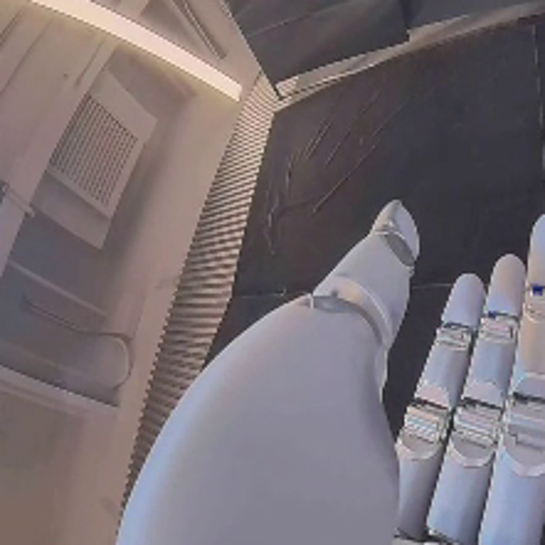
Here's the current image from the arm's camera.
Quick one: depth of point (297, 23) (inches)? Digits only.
46.2

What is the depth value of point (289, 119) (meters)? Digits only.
1.438

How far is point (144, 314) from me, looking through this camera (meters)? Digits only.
1.771

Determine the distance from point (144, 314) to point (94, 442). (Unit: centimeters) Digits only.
59.3

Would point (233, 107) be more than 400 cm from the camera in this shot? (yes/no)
No.

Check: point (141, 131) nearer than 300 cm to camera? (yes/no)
Yes.

